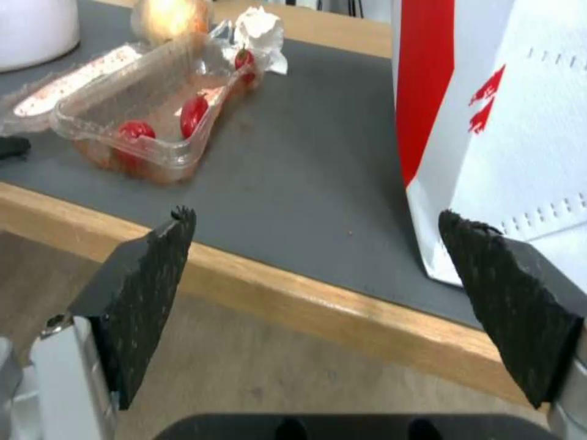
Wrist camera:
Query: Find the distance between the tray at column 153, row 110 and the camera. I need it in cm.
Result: 27.7 centimeters
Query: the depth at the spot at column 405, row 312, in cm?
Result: 16.2 centimeters
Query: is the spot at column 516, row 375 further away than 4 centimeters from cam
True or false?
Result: true
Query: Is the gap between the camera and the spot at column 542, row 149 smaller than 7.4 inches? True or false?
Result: true
